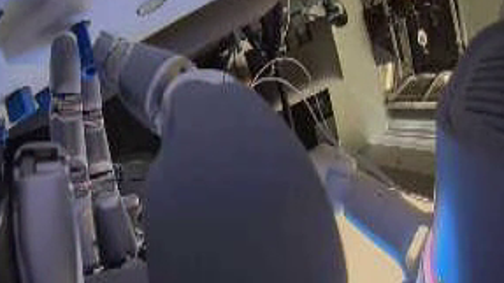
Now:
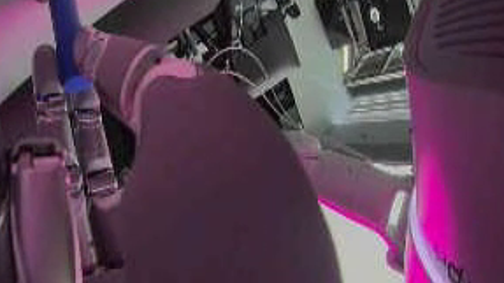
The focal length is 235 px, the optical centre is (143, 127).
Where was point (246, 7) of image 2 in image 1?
[294, 10]
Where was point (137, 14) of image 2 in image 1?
[202, 19]
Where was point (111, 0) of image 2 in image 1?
[187, 10]
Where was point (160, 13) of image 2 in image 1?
[220, 18]
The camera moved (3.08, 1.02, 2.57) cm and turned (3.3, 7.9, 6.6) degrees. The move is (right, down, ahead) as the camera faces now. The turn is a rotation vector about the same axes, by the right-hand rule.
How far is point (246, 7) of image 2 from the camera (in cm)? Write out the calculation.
Match in image 1: (294, 10)
Lens distortion: too large to triangulate
Depth ~ 130.1 cm
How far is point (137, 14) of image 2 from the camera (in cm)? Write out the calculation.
Match in image 1: (202, 19)
Lens distortion: too large to triangulate
Depth ~ 28.4 cm
